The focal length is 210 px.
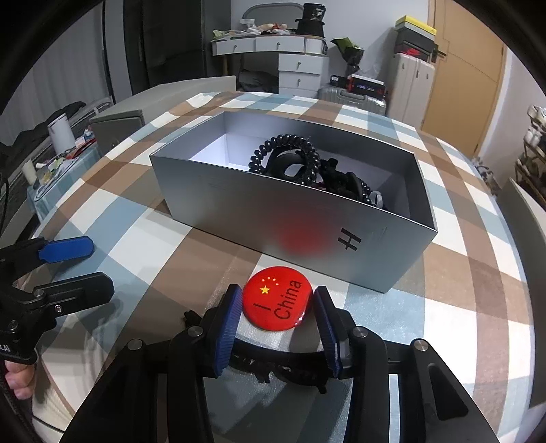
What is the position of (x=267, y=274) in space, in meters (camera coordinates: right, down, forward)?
(-0.007, 0.023, 0.129)

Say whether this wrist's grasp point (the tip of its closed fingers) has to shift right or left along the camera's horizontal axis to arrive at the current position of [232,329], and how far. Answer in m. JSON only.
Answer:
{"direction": "left", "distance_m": 0.023}

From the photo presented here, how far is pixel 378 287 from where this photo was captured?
0.12 meters

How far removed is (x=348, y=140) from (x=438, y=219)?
0.436ft

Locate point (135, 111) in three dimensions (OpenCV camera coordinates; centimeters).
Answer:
(-31.0, -27.3, 31.5)

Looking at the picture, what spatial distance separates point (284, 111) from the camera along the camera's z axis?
0.36 metres

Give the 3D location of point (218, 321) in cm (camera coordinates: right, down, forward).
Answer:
(-2.6, 3.7, 8.3)

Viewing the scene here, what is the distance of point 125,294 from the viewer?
119 millimetres

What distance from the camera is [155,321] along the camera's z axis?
11.0cm

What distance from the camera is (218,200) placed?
12.4cm

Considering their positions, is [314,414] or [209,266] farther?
[209,266]

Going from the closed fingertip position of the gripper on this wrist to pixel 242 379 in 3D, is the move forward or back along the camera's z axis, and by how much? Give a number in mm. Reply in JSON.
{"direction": "back", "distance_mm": 36}

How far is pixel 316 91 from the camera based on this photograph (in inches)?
51.81

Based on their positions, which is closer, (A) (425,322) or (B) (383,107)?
(A) (425,322)

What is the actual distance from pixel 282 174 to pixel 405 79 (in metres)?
1.56

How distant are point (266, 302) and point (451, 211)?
0.24 m

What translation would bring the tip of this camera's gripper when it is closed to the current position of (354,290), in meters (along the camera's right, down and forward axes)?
(0.049, -0.001, 0.001)

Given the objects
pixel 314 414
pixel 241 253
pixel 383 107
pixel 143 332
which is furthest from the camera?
pixel 383 107

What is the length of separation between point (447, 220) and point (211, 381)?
26.0 centimetres

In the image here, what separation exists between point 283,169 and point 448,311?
0.17 m

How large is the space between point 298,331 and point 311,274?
40 mm

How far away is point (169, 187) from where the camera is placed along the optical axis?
5.32 inches

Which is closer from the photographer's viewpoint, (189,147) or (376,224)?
(376,224)

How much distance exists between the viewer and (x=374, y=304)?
0.12 m

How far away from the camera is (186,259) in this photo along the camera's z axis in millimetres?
142

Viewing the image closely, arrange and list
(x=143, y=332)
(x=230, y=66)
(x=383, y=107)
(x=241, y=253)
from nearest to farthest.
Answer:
1. (x=143, y=332)
2. (x=241, y=253)
3. (x=383, y=107)
4. (x=230, y=66)

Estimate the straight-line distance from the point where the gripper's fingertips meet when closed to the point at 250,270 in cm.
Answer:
2.6
